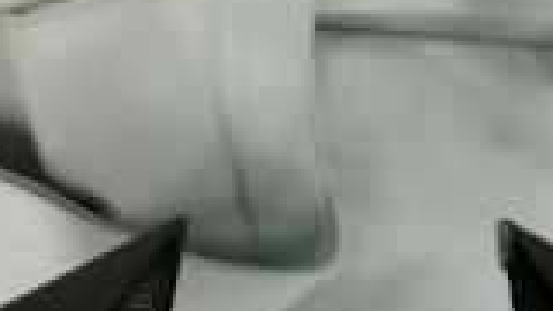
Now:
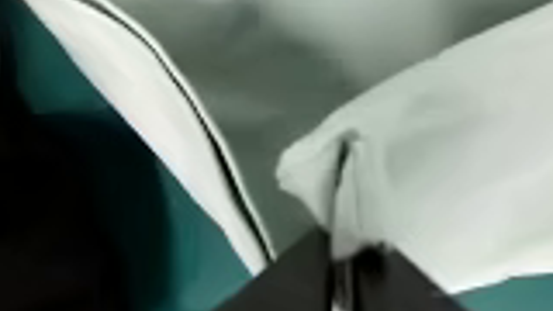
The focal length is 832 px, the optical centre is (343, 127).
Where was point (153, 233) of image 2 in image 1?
out of view
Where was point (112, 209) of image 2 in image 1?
out of view
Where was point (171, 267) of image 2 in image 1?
out of view
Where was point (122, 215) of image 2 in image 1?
out of view
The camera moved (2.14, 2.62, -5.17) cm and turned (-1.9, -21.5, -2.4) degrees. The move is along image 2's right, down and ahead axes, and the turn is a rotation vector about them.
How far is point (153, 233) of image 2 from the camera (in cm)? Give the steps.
Same point in image 1: out of view, so can't triangulate
Depth by eye ≈ 34.5 cm
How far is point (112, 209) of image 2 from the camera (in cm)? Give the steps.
Same point in image 1: out of view, so can't triangulate
Depth by eye ≈ 34.6 cm
